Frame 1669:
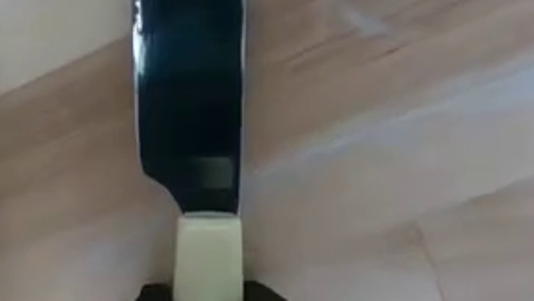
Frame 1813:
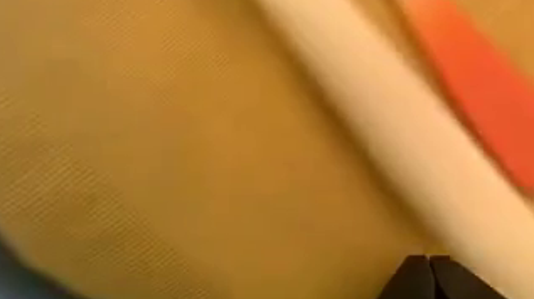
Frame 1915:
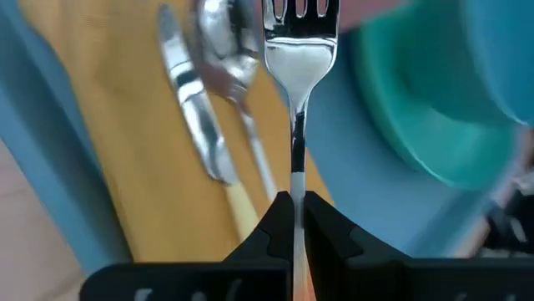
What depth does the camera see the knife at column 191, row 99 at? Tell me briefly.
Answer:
About 0.159 metres.
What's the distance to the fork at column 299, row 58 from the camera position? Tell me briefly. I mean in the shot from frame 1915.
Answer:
The fork at column 299, row 58 sits about 0.096 metres away.
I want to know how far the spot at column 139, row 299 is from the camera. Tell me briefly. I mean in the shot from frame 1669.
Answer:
Estimated at 0.094 metres.
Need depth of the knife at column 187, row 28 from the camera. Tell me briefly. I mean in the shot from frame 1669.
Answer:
It's roughly 0.079 metres from the lens.
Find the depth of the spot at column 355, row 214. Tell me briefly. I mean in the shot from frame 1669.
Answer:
About 0.092 metres from the camera.
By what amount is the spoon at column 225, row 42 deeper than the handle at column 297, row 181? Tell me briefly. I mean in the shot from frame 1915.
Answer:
It's 0.060 metres deeper.
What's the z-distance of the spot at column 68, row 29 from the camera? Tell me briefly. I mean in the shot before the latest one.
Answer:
About 0.098 metres from the camera.
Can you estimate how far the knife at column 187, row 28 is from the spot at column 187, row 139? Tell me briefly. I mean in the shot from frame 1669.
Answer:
Looks like 0.015 metres.
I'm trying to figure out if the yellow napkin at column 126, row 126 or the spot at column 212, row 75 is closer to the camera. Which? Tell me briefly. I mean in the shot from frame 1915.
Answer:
The closer one is the yellow napkin at column 126, row 126.
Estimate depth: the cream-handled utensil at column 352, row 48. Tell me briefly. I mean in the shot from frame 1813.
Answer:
The depth is 0.103 metres.
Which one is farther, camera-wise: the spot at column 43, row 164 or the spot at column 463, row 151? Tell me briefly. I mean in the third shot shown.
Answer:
The farther one is the spot at column 463, row 151.
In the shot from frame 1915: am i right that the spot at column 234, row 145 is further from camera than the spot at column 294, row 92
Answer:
Yep.
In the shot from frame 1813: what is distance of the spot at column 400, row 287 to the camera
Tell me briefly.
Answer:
0.086 metres from the camera.
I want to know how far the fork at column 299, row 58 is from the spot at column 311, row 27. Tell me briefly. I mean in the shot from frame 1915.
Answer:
Just about 0.011 metres.
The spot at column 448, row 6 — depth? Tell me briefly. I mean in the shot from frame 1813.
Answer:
0.111 metres or so.
